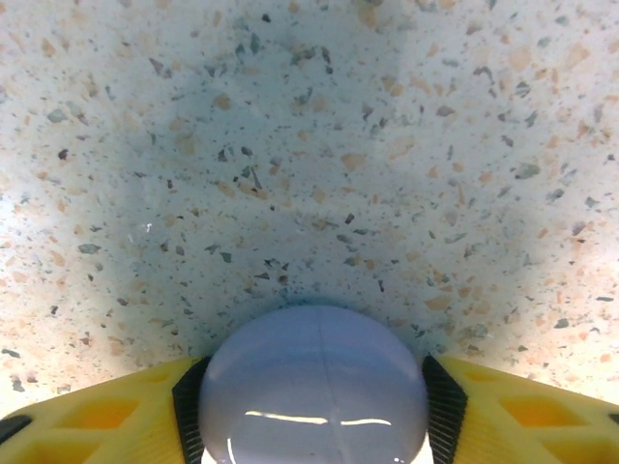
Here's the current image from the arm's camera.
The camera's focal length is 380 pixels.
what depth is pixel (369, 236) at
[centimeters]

7.8 centimetres

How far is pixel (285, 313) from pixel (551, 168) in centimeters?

5.9 centimetres

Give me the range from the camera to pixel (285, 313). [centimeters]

7.9 centimetres

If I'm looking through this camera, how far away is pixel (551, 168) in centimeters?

7.2 centimetres

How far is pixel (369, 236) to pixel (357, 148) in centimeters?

1.8 centimetres

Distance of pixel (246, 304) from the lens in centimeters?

8.5 centimetres

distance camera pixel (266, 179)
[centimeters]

7.3 centimetres

